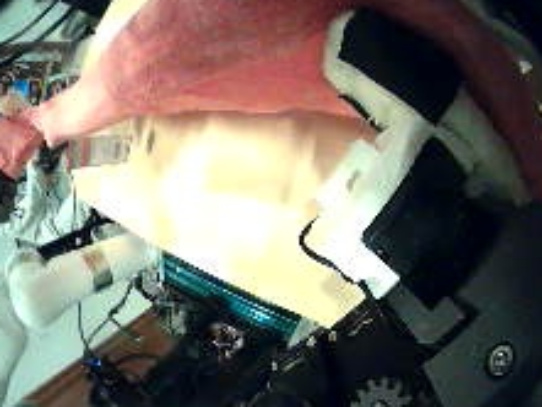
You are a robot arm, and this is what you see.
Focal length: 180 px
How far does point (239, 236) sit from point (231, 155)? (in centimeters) Approximately 10.8 centimeters.
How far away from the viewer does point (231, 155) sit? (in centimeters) 23.3 centimeters.
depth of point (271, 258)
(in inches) Roughly 9.3 inches from the viewpoint.
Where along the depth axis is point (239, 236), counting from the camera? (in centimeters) Estimated at 24.6 centimeters.
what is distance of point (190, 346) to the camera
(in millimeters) Depth: 236 millimeters.
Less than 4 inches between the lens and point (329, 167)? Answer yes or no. No
